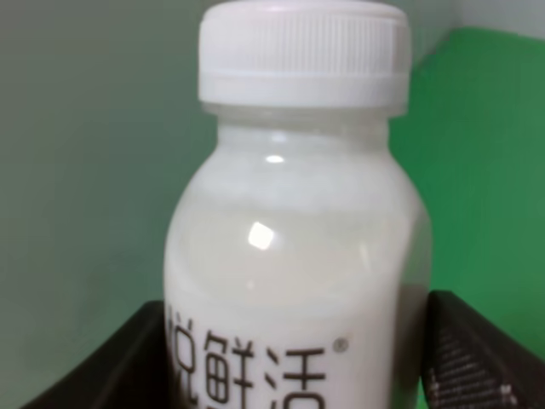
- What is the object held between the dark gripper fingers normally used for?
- It is normally used for holding and storing a liquid, such as a drink.
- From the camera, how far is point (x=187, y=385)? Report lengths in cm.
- 9.3 centimeters
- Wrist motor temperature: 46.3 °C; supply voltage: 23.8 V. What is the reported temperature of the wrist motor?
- 46.3 °C.
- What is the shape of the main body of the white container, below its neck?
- It is roughly cylindrical, with rounded shoulders.
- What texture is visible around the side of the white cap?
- Fine vertical ridges.
